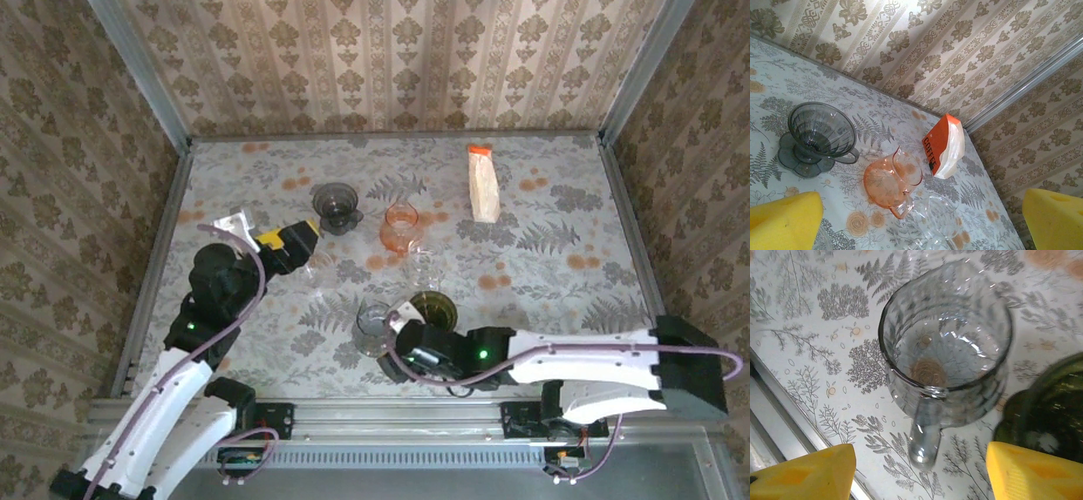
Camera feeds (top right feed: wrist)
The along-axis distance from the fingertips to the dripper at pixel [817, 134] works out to 9.5 inches.
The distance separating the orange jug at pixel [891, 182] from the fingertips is 13.9 inches.
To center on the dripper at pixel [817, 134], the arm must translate left.
